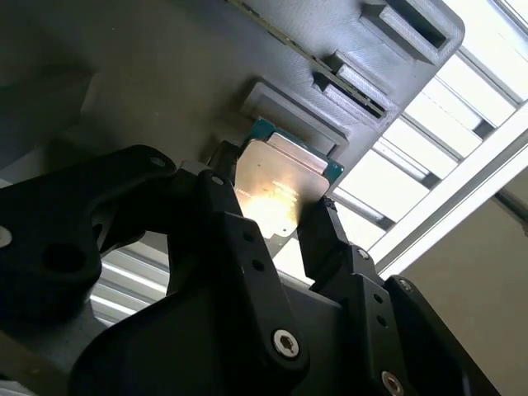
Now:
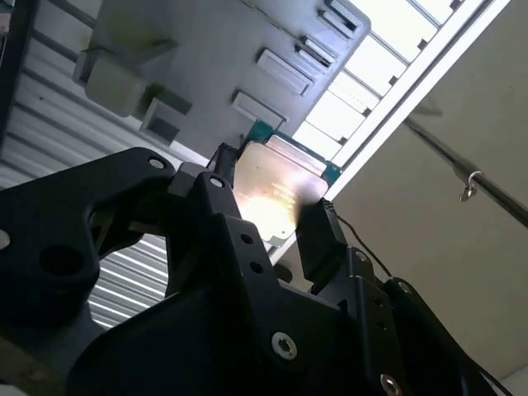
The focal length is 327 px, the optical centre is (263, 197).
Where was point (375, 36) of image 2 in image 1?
[465, 55]
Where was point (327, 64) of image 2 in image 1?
[380, 113]
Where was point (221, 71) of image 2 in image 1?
[178, 119]
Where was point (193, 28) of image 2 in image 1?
[118, 42]
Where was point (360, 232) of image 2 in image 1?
hidden
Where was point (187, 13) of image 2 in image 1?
[104, 13]
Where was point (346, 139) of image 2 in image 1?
[395, 222]
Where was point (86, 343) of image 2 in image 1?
on the gripper
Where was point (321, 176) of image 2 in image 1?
moved
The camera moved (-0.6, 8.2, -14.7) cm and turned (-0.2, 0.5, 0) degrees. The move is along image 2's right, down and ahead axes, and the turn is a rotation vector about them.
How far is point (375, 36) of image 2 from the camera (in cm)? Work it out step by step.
In image 1: (465, 55)
Lens distortion: small
With the camera's turn undone = (465, 55) rotated by (0.2, -0.5, 0) degrees = (461, 54)
Shift in x = 461 - 375 = 86 px
Pixels from centre = 461 - 263 = 198 px
Depth = (focal length * move right - pixels from centre * move ahead) / shift = (327 * (-0.6) - 198 * (-14.7)) / 86 = (-196.2 - (-2910.6)) / 86 = 2714.4 / 86 = 31.6 cm
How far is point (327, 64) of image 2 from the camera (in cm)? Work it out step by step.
In image 1: (380, 113)
Lens distortion: small
With the camera's turn undone = (380, 113) rotated by (0.2, -0.5, 0) degrees = (377, 112)
Shift in x = 377 - 327 = 50 px
Pixels from centre = 377 - 263 = 114 px
Depth = (focal length * move right - pixels from centre * move ahead) / shift = (327 * (-0.6) - 114 * (-14.7)) / 50 = (-196.2 - (-1675.8)) / 50 = 1479.6 / 50 = 29.6 cm
